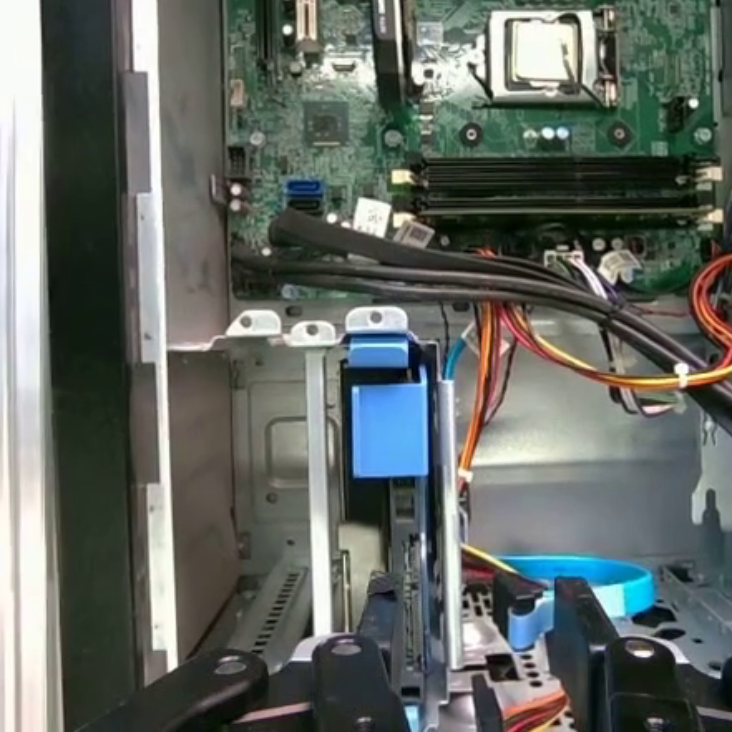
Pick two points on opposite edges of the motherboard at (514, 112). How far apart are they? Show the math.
Physical size: about 24.4 cm
Edge pixels: (228, 112), (714, 112)
Size in the image = 714 - 228 = 486 px
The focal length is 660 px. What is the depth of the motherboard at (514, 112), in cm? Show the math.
Depth = focal length * physical size / size in the image = 660 * 24.4 / 486 = 33.1 cm
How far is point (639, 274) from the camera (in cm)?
33.0
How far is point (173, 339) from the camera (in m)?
0.183
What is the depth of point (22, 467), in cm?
33.2
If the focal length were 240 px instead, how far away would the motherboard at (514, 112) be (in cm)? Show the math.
Depth = focal length * physical size / size in the image = 240 * 24.4 / 486 = 12.0 cm
